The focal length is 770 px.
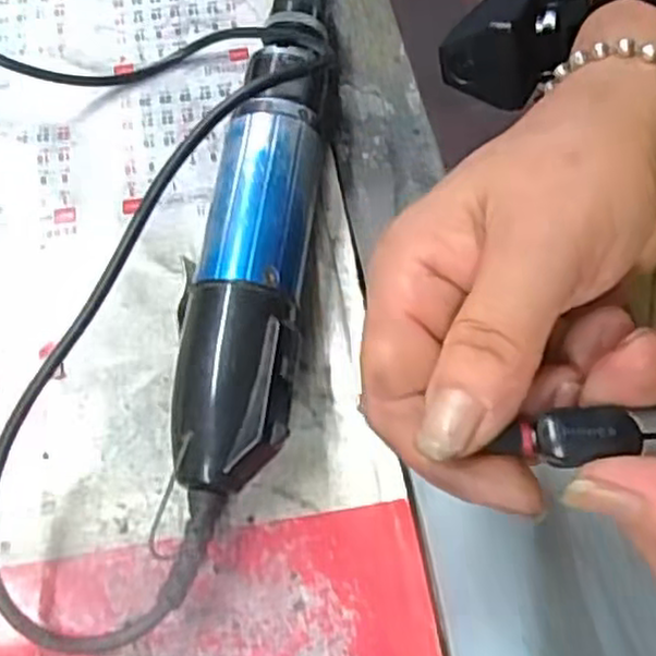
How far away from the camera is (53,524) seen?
0.909 ft

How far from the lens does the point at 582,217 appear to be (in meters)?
0.188

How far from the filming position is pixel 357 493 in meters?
0.282

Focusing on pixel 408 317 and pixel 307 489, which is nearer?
pixel 408 317

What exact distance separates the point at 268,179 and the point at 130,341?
8.3 centimetres

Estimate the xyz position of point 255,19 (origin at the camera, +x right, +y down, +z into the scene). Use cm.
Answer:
(-3.4, -14.7, 34.9)

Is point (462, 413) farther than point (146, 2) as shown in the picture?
No

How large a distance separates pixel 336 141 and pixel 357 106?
2.2 cm

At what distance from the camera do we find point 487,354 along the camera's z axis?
187 millimetres

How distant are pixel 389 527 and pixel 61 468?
117mm

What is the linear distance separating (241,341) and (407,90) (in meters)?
0.151

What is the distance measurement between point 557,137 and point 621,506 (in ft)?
0.289

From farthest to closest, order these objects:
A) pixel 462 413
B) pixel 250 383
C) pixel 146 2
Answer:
pixel 146 2, pixel 250 383, pixel 462 413

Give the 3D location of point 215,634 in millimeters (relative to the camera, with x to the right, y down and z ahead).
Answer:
(-37, 97, 268)

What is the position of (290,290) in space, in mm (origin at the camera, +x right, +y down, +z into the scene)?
(-13, -14, 273)

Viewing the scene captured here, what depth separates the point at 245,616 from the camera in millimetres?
271

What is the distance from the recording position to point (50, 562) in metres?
0.274

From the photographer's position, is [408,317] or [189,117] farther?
[189,117]

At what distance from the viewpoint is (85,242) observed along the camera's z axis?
311 millimetres

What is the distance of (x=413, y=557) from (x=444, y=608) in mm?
17

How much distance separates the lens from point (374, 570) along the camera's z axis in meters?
0.275

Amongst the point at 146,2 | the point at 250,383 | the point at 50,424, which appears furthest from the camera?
the point at 146,2

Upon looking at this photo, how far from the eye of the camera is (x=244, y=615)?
0.271 m
